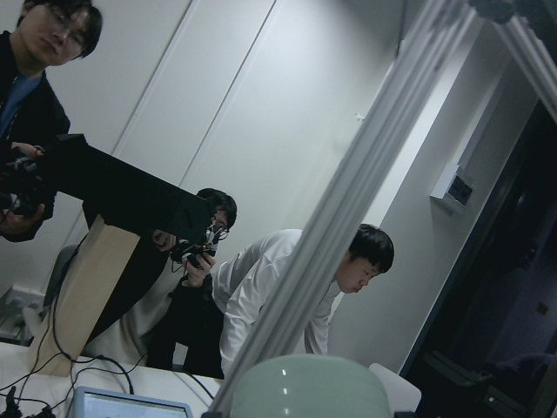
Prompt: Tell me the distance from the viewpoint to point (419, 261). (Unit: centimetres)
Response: 276 centimeters

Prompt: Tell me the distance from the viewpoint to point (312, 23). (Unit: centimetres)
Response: 258 centimeters

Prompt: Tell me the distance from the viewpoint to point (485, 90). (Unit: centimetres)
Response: 260 centimeters

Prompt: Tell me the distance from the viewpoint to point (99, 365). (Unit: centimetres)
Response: 110 centimeters

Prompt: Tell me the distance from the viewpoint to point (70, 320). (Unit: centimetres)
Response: 97 centimeters

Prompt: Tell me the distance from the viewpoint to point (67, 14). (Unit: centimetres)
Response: 109 centimeters

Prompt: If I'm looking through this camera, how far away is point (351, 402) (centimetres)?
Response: 12 centimeters

